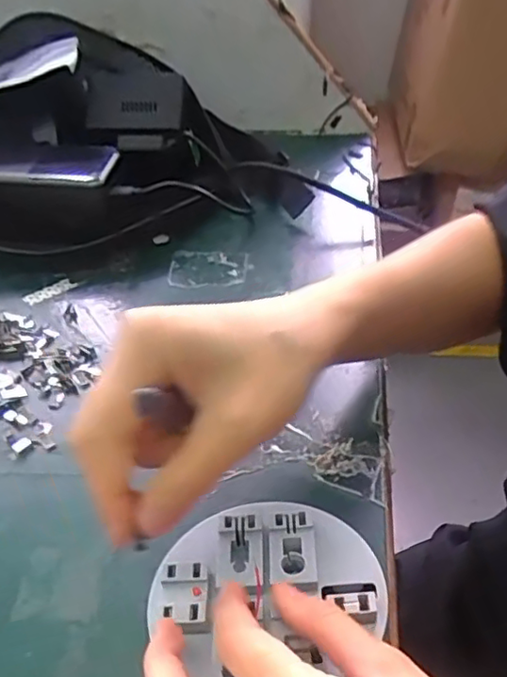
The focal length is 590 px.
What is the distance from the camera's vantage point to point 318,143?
0.625 metres

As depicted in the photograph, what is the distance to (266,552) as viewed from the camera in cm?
25.0

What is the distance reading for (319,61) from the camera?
60.8 centimetres

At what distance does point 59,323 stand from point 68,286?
0.044 meters

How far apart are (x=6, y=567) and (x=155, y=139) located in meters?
0.341

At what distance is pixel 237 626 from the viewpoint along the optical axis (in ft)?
0.606

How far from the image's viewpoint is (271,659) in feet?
0.549

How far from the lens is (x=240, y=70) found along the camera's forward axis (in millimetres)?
615

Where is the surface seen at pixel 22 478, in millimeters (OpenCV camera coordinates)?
(-125, 81, 322)

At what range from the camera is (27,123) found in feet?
1.706

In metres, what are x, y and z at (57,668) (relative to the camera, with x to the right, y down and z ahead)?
(-0.087, 0.145, 0.236)

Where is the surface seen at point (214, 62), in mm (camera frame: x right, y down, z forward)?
(-30, -226, 609)

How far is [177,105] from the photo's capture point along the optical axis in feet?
1.662

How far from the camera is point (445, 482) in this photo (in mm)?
1479

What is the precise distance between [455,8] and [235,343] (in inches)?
50.12
